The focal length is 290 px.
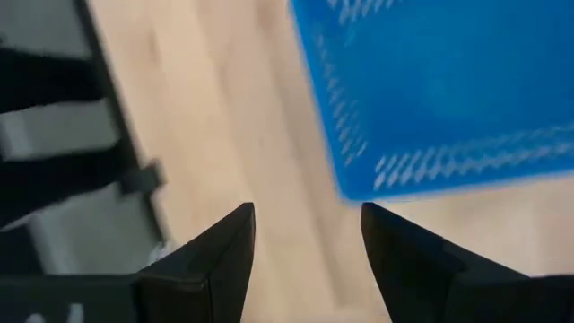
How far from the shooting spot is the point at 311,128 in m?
0.209

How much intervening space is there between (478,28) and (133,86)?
10.30 inches

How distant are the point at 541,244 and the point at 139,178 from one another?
1.002ft

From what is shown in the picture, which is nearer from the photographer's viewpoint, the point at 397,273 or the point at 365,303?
the point at 397,273

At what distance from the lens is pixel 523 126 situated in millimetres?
164

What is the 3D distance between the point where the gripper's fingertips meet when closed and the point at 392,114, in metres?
0.110

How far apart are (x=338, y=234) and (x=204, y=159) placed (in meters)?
0.126

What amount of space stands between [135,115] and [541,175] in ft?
0.940

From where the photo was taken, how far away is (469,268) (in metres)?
0.060

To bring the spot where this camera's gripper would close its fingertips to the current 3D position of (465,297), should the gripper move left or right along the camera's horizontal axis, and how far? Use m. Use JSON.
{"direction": "right", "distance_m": 0.024}

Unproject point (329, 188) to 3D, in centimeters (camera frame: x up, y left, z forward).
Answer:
(-1.9, -3.3, 21.5)

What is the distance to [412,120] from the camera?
0.184 meters

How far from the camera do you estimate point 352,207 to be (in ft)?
0.697

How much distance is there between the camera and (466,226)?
189 mm

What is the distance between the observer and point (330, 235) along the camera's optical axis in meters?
0.223

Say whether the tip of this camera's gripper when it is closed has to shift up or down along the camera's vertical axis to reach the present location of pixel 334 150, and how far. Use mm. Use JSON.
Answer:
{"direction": "up", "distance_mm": 25}

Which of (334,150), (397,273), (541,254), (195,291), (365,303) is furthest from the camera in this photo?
(365,303)

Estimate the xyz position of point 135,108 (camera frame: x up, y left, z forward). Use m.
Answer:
(0.050, 0.134, 0.262)

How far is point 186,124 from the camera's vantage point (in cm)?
24.6

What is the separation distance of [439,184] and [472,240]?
81 millimetres

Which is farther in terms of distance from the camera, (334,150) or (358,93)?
(358,93)

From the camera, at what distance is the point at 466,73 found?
0.552 feet

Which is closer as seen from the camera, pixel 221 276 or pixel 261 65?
pixel 221 276

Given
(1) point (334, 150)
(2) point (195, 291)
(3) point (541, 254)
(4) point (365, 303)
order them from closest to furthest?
(2) point (195, 291) → (1) point (334, 150) → (3) point (541, 254) → (4) point (365, 303)

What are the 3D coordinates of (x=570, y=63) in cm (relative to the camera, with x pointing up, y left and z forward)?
(5.2, -15.0, 15.1)

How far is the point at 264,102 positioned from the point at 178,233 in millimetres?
153

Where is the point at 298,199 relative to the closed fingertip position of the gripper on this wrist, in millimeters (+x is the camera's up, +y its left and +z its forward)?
(-9, 0, 117)
